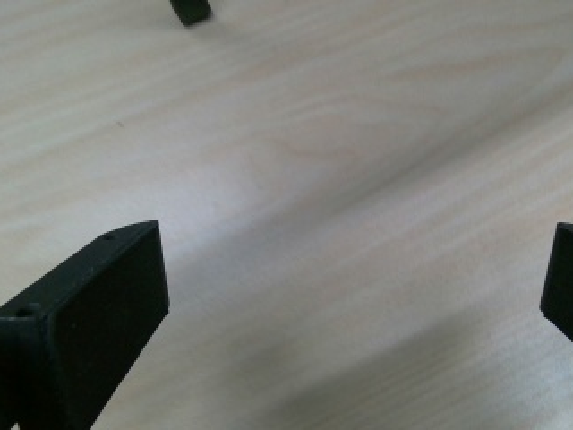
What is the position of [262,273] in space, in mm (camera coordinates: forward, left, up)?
(181, 11, -27)

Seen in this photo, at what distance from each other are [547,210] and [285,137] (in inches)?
5.16

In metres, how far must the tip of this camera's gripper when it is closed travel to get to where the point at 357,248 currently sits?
0.067

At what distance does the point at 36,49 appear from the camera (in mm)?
252

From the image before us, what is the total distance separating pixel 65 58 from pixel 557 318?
0.920 feet

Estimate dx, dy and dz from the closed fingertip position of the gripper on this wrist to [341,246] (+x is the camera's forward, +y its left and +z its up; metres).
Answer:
(0.067, -0.006, -0.007)

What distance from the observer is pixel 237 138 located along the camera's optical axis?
20.7 centimetres

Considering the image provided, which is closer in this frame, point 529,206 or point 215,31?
point 529,206

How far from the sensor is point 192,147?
21.0cm

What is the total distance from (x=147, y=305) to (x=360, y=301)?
4.04 inches

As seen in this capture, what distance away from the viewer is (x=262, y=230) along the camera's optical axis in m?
0.188

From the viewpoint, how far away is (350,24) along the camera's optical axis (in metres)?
0.224

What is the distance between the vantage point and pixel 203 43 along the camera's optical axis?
0.233 m

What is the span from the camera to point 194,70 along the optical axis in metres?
0.227

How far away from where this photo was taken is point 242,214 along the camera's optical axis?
0.192m

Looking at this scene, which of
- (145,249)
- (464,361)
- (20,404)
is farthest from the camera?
(464,361)

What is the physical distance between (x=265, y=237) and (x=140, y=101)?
111mm

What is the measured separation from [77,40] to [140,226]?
212 mm

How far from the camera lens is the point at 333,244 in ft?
0.591

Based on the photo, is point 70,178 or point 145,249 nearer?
point 145,249

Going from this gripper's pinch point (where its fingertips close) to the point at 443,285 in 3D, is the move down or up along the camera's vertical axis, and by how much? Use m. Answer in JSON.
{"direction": "down", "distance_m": 0.024}

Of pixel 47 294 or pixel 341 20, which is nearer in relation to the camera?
pixel 47 294

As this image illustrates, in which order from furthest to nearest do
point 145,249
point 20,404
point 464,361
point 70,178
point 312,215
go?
point 70,178, point 312,215, point 464,361, point 145,249, point 20,404

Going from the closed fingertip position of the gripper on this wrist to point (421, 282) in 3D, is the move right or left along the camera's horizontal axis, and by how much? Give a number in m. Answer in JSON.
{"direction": "right", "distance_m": 0.041}

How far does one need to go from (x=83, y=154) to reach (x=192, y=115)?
0.204ft

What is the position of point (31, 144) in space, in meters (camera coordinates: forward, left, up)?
(0.226, 0.140, 0.039)

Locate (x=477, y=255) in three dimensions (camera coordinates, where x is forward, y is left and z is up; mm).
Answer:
(168, -86, -18)
